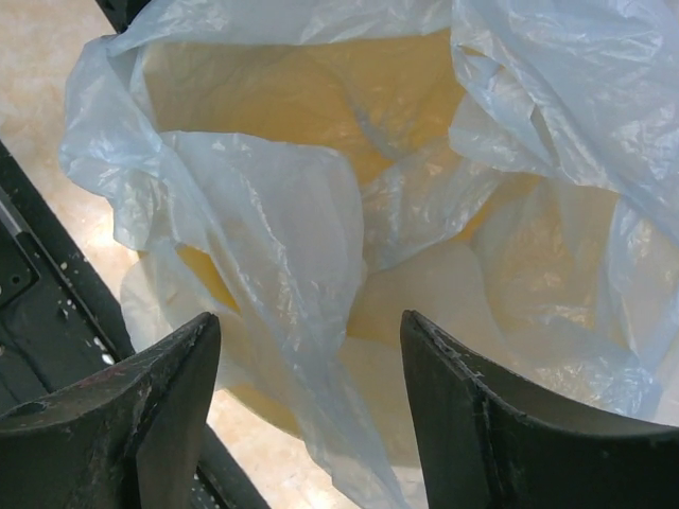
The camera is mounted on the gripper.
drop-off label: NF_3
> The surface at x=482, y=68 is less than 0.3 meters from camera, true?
yes
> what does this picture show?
a thin, see-through plastic bag bunched up around something yellow, with two dark gripper fingers in front of it.
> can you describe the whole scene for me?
a crumpled, pale translucent plastic bag fills most of the view, with yellow showing through and behind it. two black gripper fingers reach in from the bottom edge. on the left there's some dark equipment over a light beige, shiny surface.
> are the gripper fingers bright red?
no, they're black.
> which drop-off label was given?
NF_3
